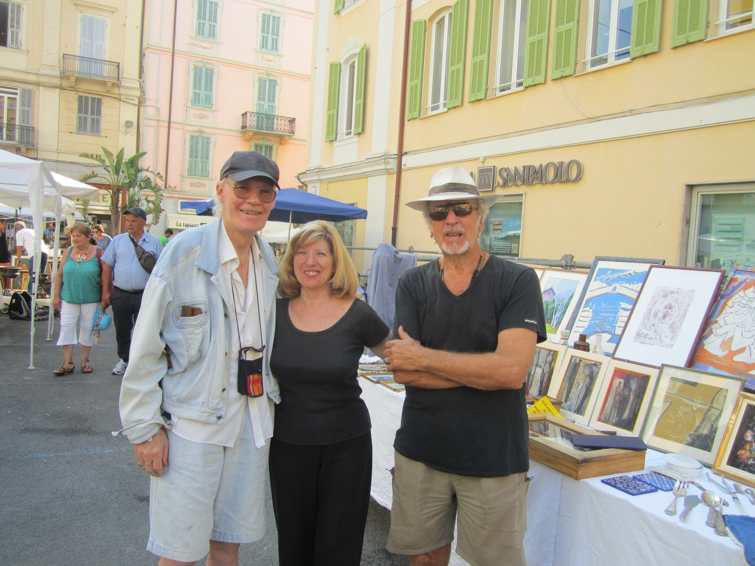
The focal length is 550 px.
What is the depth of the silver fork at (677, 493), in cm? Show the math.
Opposite edges: (683, 481), (670, 515)
Physical span across the line of sight ≈ 13.1 cm
Span in the image = √((683 − 670)² + (515 − 481)²) = 36 px
Distance = focal length × physical span / span in the image = 550 × 13.1 / 36 = 200.1 cm
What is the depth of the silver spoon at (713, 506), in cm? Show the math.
Opposite edges: (714, 492), (706, 524)
Physical span across the line of sight ≈ 11.7 cm
Span in the image = √((714 − 706)² + (524 − 492)²) = 33 px
Distance = focal length × physical span / span in the image = 550 × 11.7 / 33 = 195.0 cm
